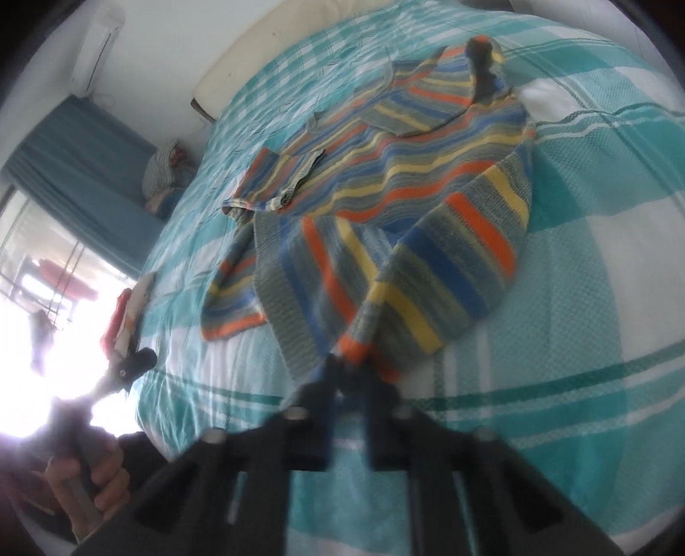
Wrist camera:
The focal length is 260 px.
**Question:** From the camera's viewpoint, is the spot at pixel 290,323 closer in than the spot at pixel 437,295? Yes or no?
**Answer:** no

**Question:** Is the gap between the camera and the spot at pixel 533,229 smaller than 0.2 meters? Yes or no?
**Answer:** yes

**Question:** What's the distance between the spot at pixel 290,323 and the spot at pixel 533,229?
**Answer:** approx 0.154 meters

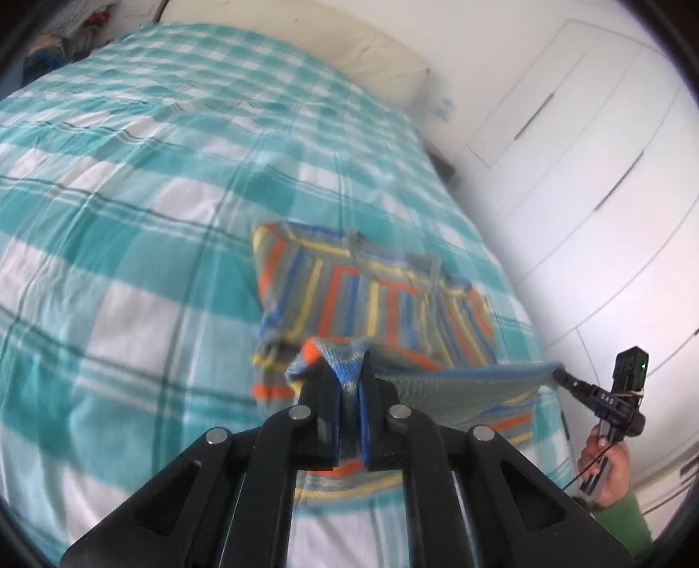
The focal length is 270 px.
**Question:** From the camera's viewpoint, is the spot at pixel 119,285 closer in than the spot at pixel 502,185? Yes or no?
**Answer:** yes

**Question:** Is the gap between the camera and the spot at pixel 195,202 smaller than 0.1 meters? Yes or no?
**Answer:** no

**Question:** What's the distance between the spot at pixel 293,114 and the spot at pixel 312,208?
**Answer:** approx 0.538 meters

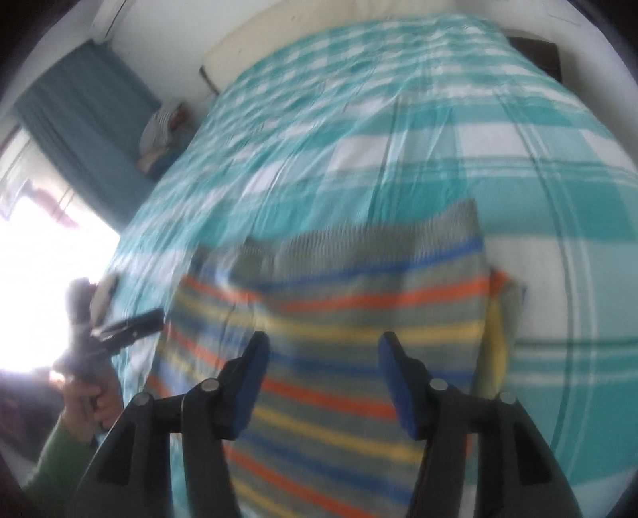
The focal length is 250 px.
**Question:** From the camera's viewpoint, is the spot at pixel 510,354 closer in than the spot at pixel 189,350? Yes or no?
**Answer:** yes

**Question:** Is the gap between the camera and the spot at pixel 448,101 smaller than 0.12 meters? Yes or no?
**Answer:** no

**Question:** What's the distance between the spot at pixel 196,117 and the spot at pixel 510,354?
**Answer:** approx 2.533 meters

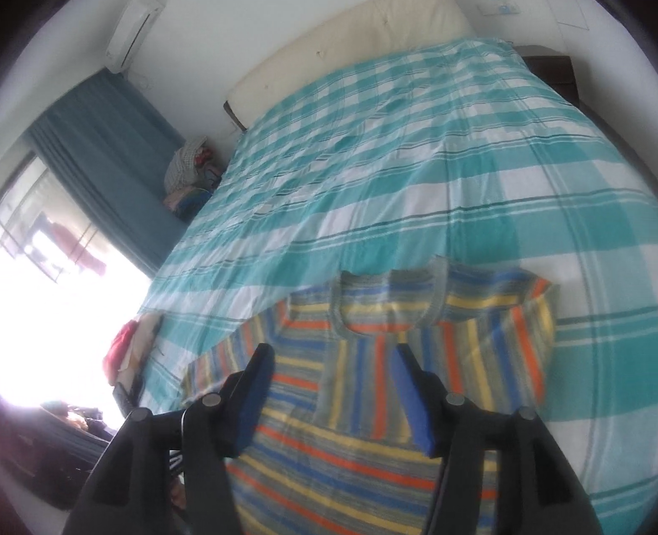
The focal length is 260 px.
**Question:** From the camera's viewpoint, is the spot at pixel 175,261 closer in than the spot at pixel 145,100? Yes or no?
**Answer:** yes

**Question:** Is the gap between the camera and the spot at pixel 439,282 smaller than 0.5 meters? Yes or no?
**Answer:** yes

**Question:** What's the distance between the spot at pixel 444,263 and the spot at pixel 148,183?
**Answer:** approx 2.444 meters

